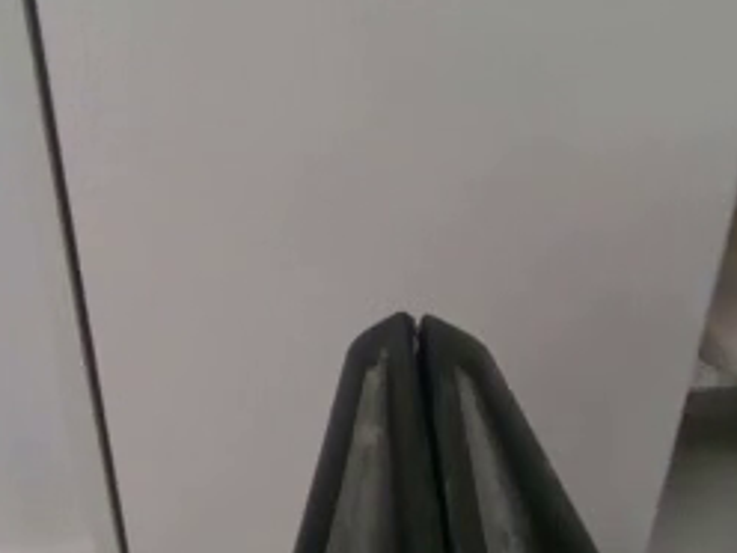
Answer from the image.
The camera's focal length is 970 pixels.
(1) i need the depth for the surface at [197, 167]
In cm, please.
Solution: roughly 34.3 cm
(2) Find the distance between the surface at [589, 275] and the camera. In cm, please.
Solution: roughly 39.9 cm
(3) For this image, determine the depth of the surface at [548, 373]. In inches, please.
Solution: roughly 16.5 in
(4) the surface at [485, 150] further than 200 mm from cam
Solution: yes
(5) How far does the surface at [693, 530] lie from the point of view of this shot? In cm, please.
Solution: roughly 71.9 cm
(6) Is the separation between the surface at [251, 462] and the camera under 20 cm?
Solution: no
